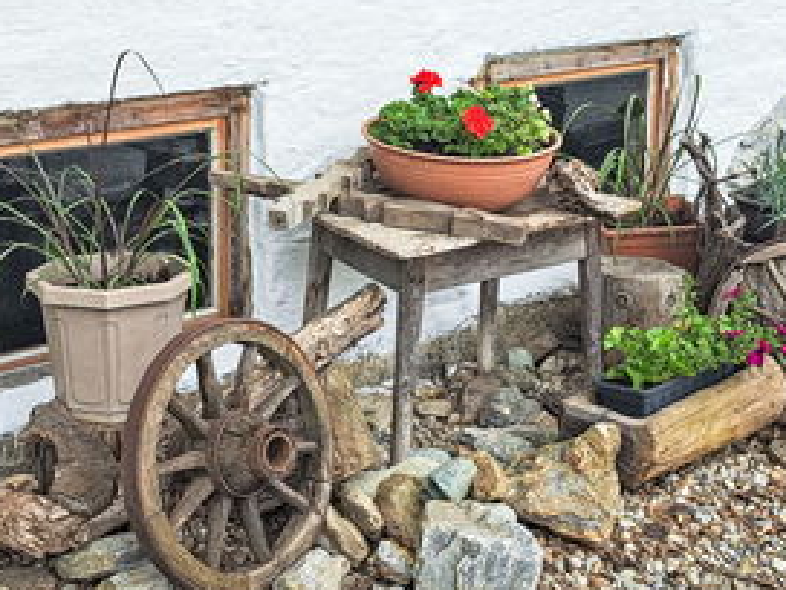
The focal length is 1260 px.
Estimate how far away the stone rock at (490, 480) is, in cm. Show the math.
Opposite edges: (486, 453), (487, 502)
Physical size ≈ 14.1 cm
Size in the image = sqrt((487 - 486)^2 + (502 - 453)^2) = 49 px
Depth = focal length * physical size / size in the image = 1260 * 14.1 / 49 = 362.6 cm
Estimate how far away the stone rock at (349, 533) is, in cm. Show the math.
Opposite edges: (326, 513), (369, 556)
Physical size ≈ 16.8 cm
Size in the image = sqrt((369 - 326)^2 + (556 - 513)^2) = 61 px
Depth = focal length * physical size / size in the image = 1260 * 16.8 / 61 = 347.0 cm
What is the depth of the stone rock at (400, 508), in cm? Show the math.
Opposite edges: (402, 474), (402, 547)
Physical size ≈ 20.5 cm
Size in the image = 547 - 474 = 73 px
Depth = focal length * physical size / size in the image = 1260 * 20.5 / 73 = 353.8 cm
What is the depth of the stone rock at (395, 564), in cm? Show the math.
Opposite edges: (392, 540), (392, 583)
Physical size ≈ 11.7 cm
Size in the image = 583 - 540 = 43 px
Depth = focal length * physical size / size in the image = 1260 * 11.7 / 43 = 342.8 cm
